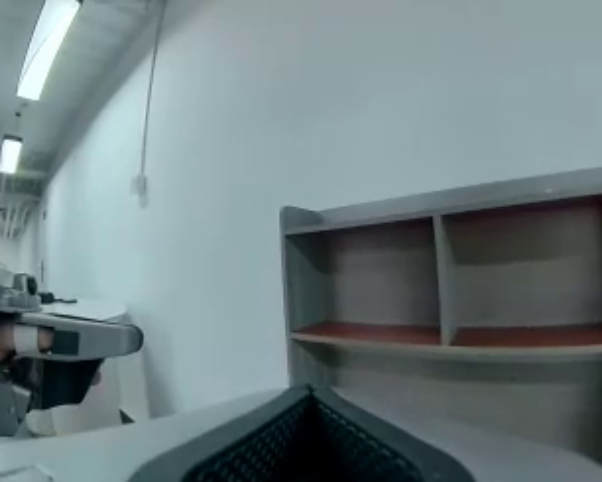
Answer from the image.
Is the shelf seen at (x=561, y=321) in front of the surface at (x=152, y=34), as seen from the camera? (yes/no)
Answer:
yes
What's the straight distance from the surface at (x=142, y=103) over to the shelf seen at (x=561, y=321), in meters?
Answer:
1.888 meters
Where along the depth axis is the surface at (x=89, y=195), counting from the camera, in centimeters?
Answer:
193.8 centimeters.
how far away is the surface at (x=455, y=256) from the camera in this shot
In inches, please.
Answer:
Around 20.3 inches.
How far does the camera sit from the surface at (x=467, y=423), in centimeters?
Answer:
Looks like 47.6 centimeters.
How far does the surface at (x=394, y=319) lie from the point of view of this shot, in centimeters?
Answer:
58.8 centimeters.
